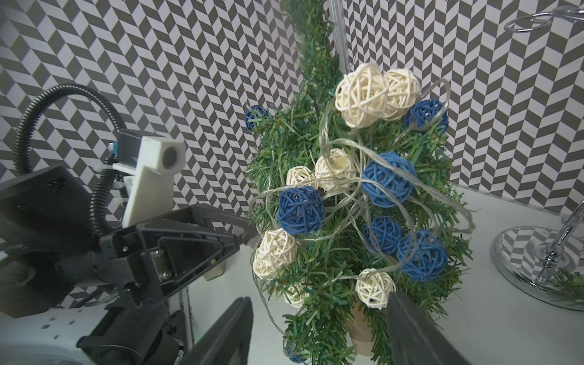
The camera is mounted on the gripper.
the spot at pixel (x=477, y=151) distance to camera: 50.7 centimetres
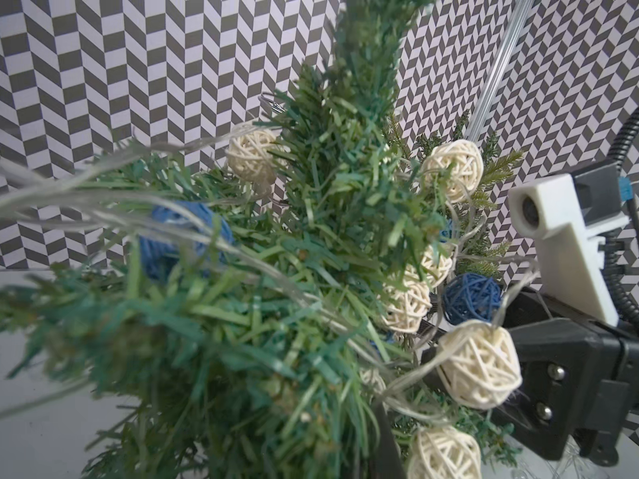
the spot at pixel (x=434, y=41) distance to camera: 62.8 centimetres
